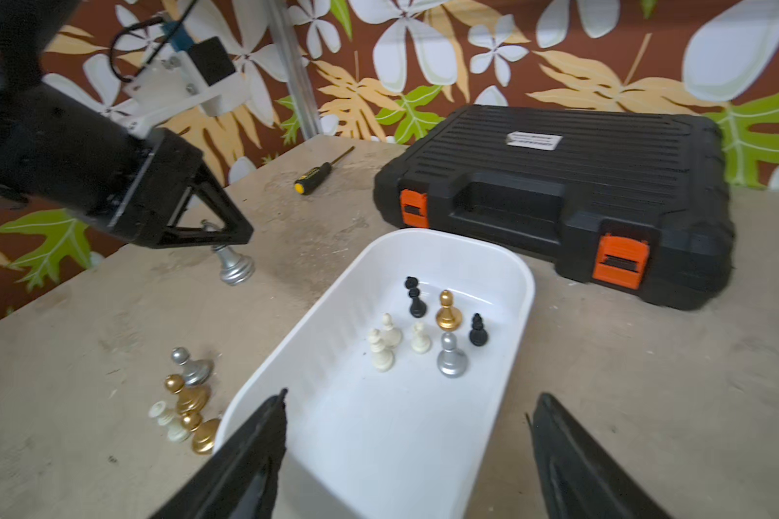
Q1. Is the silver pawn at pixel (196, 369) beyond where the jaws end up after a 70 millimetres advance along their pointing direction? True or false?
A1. true

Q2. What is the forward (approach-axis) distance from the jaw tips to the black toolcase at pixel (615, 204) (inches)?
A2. roughly 8.7 inches

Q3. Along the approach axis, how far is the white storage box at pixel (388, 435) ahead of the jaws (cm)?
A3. roughly 9.8 centimetres

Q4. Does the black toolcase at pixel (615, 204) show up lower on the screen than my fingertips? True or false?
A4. false

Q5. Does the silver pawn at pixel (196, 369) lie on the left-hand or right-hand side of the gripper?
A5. left

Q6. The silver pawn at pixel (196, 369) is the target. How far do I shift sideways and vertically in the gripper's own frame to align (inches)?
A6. left by 8.1 inches and down by 6.7 inches

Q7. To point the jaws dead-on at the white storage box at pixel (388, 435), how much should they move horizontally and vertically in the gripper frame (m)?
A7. left by 0.016 metres and down by 0.161 metres

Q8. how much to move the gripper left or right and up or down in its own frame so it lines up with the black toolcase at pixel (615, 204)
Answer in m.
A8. right by 0.191 metres and down by 0.031 metres

